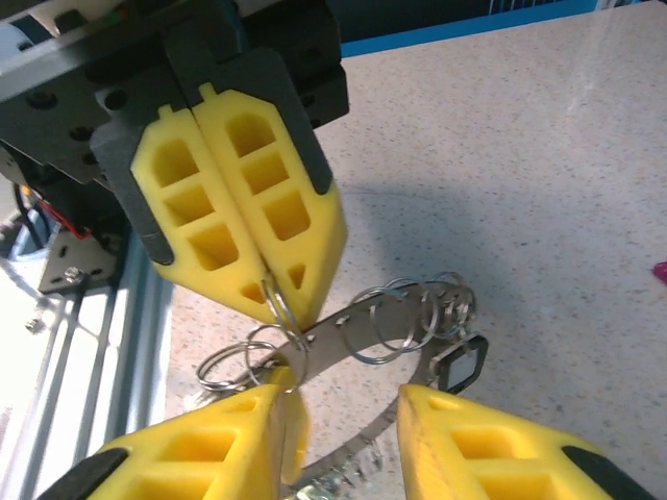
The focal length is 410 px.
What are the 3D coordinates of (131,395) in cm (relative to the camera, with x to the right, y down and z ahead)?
(-14.6, 10.1, 29.1)

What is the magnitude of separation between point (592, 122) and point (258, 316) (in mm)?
468

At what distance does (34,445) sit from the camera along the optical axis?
27.2 centimetres

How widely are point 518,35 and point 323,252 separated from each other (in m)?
0.627

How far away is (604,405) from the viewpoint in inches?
9.86

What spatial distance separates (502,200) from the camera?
372mm

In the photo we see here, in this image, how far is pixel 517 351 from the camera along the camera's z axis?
10.97 inches

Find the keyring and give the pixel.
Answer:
(367, 324)

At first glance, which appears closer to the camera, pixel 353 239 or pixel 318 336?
pixel 318 336

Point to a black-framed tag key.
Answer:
[459, 365]

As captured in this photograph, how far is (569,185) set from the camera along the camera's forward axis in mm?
375

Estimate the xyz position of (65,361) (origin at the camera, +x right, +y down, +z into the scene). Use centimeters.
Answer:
(-20.7, 8.3, 31.0)

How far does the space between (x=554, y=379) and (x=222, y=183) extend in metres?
0.257

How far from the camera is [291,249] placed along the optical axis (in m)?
0.105

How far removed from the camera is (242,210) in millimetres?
102

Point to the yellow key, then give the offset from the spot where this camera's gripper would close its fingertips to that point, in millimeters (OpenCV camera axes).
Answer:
[293,427], offset (-13, 12, 17)

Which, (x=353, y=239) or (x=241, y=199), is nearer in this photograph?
(x=241, y=199)

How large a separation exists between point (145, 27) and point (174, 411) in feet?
0.816

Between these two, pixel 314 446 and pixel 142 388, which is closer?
pixel 314 446

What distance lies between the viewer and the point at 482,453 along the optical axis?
72mm
